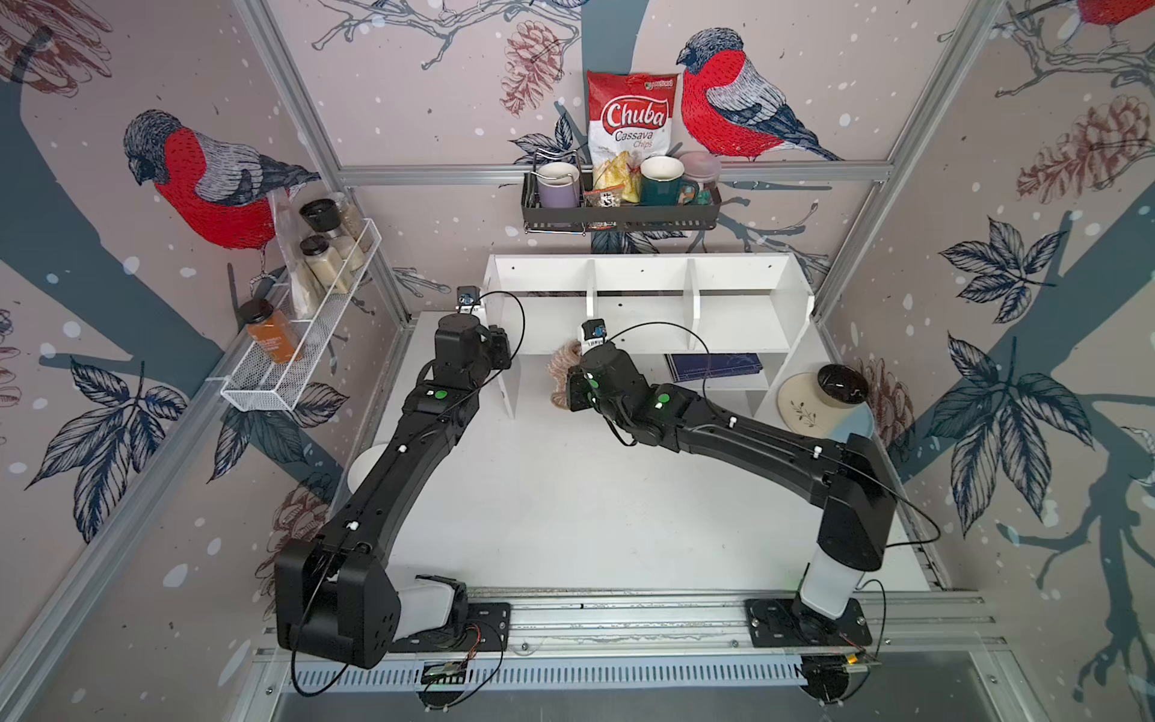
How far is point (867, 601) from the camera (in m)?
0.781
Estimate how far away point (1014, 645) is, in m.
0.726
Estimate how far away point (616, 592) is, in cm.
80.0
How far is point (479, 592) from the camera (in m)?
0.801
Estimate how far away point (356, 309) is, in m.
1.070
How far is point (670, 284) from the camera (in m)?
0.884
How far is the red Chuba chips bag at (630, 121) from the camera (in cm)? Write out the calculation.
Edge pixels: (588, 121), (673, 121)
Real size ≈ 16.7 cm
Size in the image = 673 - 588 = 85 px
Focal length ≈ 440 px
Depth = focal length * real size / size in the image = 440 * 16.7 / 85 = 86.4 cm
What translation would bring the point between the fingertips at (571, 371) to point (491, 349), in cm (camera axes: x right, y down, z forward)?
-12.7, -4.0, -9.0
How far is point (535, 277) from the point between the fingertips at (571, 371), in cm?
20.6
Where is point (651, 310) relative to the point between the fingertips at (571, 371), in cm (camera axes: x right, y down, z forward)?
16.0, -12.1, 8.8
